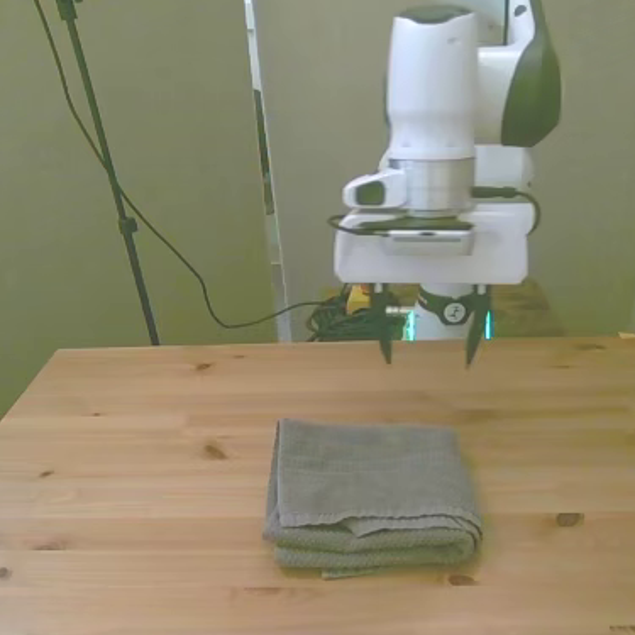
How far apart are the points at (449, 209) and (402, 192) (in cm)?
4.8
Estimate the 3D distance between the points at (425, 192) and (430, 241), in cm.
5.9
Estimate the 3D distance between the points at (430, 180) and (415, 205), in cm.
2.8
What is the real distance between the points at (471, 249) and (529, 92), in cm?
16.1
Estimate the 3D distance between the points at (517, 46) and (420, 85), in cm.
15.3
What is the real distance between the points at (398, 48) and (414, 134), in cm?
7.4
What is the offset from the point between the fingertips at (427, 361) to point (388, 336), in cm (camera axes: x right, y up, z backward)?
-4.4, 2.7, 1.7
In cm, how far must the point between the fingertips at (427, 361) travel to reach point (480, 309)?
8.5
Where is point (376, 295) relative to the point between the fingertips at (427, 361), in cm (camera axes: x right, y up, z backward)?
-5.8, 6.9, 3.4
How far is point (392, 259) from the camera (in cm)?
68.7
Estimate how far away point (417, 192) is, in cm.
63.3
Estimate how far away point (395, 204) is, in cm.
64.5
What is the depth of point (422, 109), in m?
0.602
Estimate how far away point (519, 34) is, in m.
0.700
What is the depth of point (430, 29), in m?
0.580
